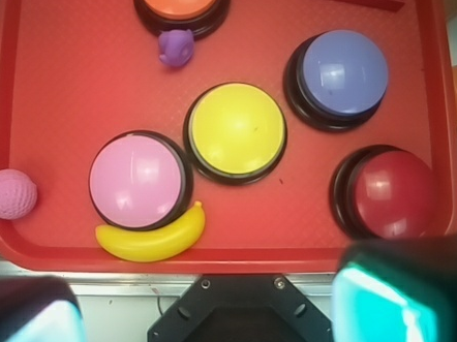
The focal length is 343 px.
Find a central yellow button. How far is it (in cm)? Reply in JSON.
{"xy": [237, 131], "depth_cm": 25.7}
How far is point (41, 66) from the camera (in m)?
0.29
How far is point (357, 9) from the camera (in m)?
0.31
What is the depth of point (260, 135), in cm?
25.7
